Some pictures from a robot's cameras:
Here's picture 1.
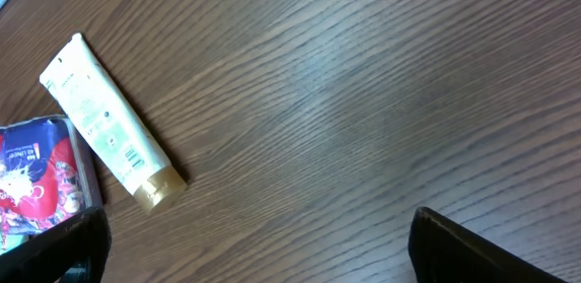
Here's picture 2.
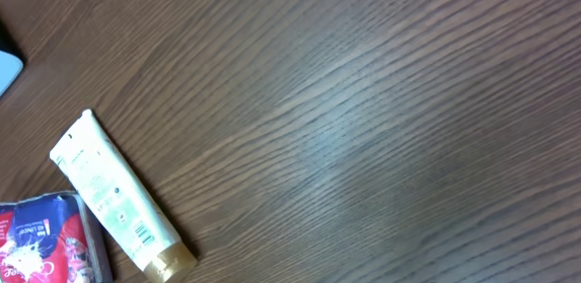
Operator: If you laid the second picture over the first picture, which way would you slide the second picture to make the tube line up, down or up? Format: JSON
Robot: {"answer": "up"}
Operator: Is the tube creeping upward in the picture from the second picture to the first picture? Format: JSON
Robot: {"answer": "yes"}
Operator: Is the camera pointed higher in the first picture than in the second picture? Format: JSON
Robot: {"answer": "no"}
